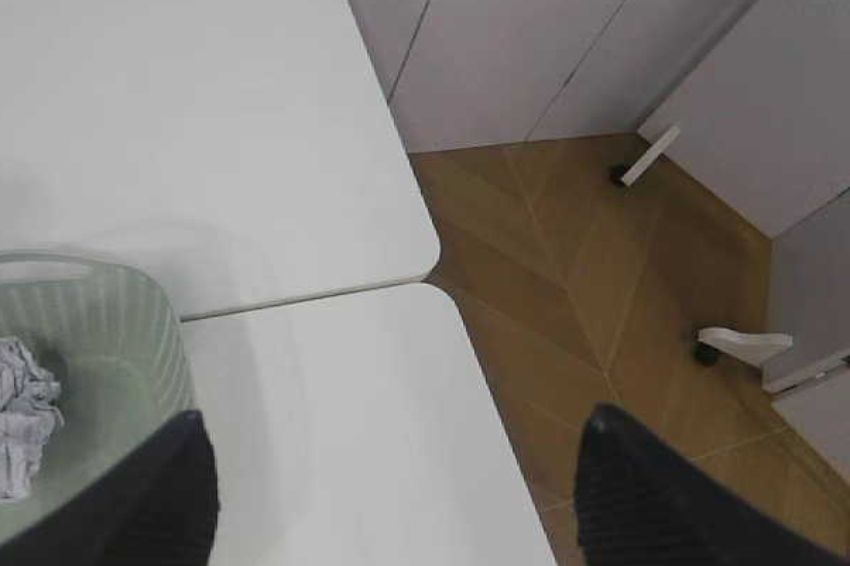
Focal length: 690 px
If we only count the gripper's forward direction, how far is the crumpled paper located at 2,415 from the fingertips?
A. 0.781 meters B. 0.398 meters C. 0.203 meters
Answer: C.
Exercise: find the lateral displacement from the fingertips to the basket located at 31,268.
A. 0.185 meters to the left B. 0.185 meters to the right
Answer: A.
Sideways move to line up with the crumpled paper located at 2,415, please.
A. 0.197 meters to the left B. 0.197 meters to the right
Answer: A.
